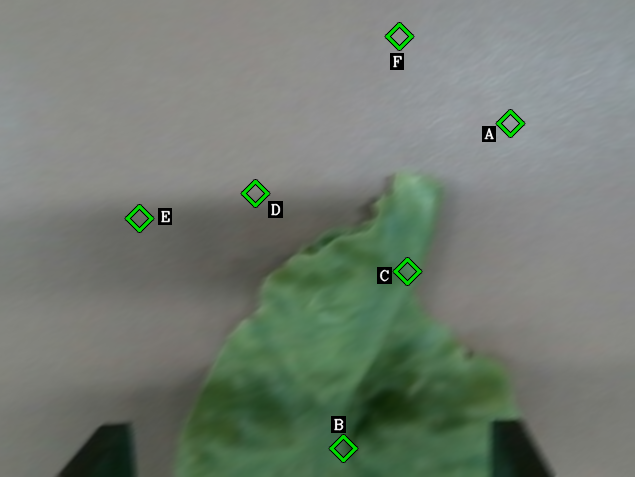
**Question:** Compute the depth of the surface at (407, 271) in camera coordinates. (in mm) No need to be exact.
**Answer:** I'd estimate 190 millimetres.

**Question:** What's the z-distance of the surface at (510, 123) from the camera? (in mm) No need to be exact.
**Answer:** The depth is 191 millimetres.

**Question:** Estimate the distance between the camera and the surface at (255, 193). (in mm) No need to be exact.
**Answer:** The camera is 204 millimetres from the surface at (255, 193).

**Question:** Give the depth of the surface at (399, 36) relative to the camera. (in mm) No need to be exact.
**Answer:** I'd say 192 millimetres.

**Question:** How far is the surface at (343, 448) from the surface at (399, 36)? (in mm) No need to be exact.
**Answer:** Roughly 128 millimetres in a straight line.

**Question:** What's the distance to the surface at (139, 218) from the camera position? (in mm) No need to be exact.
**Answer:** Its depth is about 210 millimetres.

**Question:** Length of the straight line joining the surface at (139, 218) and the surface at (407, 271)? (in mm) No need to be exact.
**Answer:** Roughly 89 millimetres in a straight line.

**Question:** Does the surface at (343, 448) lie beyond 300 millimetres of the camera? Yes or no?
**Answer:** No

